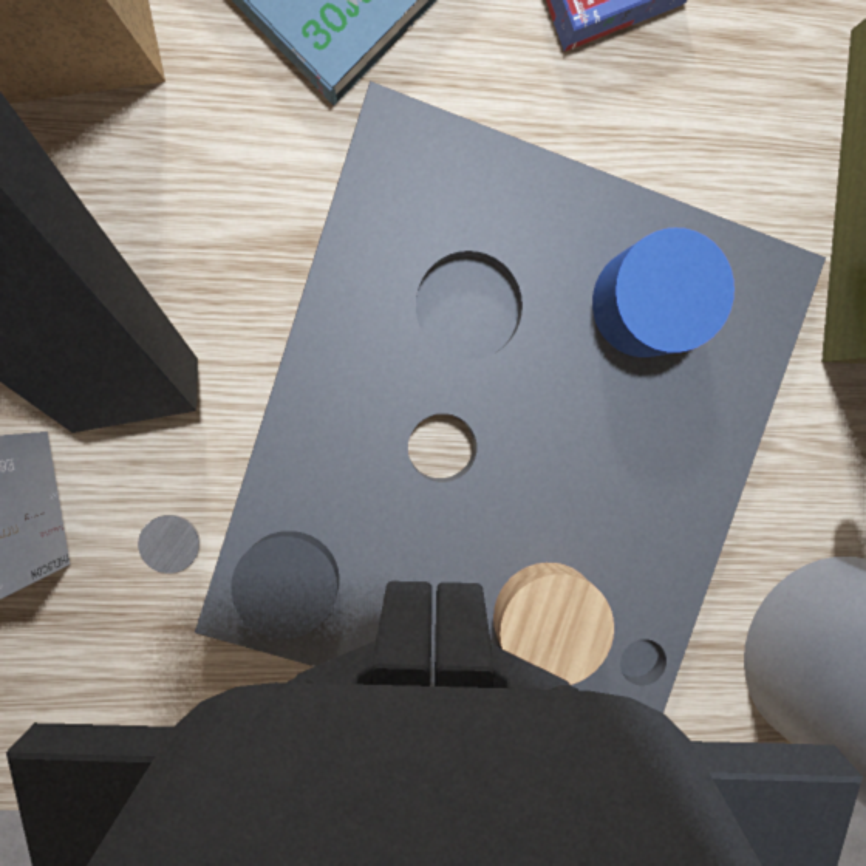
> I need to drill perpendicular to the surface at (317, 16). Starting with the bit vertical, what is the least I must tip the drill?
roughly 0°
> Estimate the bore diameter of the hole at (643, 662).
roughly 19 mm
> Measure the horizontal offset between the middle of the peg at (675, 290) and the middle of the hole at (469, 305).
roughly 68 mm
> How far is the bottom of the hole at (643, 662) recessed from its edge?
roughly 7 mm
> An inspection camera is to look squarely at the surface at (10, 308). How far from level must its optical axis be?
roughly 32°
